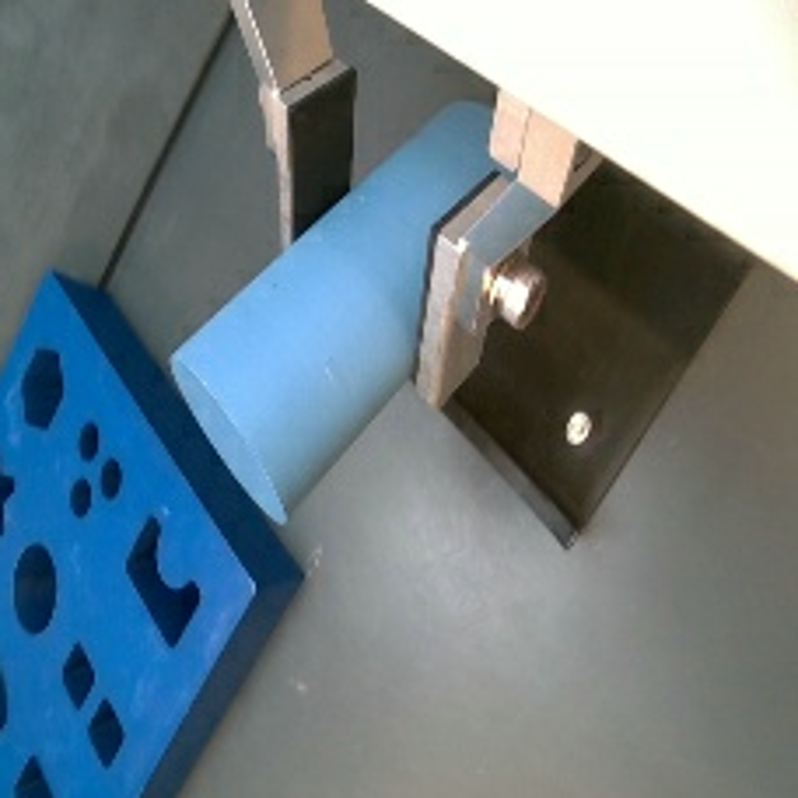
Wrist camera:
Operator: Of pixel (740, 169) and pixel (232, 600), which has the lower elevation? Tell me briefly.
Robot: It's pixel (232, 600).
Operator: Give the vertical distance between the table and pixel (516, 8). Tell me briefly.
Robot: It's 21.5 centimeters up.
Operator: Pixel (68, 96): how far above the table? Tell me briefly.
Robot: It's 5.5 centimeters up.
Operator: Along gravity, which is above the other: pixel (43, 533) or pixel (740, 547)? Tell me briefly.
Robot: Pixel (43, 533) is higher.
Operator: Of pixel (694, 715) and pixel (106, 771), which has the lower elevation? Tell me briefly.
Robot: Pixel (694, 715) is lower.
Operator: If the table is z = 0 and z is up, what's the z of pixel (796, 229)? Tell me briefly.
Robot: It's 21.0 centimeters up.
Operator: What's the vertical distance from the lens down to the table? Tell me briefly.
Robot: It's 28.5 centimeters up.
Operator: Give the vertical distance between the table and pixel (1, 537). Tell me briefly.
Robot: Its height is 5.0 centimeters.
